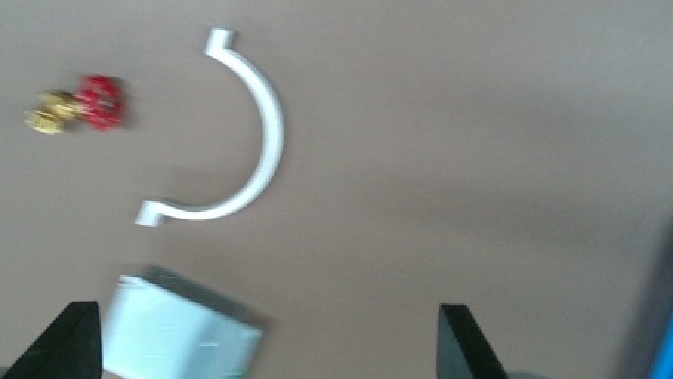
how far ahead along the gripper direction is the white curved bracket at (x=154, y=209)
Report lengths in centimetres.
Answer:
Projected onto the approach axis, the distance from the fingertips to the white curved bracket at (x=154, y=209) comes to 36.4cm.
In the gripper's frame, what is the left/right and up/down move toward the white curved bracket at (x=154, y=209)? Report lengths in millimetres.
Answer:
The in-plane displacement from the gripper axis to the white curved bracket at (x=154, y=209) amounts to 130mm to the left and 54mm down.
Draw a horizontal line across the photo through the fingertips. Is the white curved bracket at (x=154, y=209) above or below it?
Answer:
The white curved bracket at (x=154, y=209) appears above the fingertips in the photo.
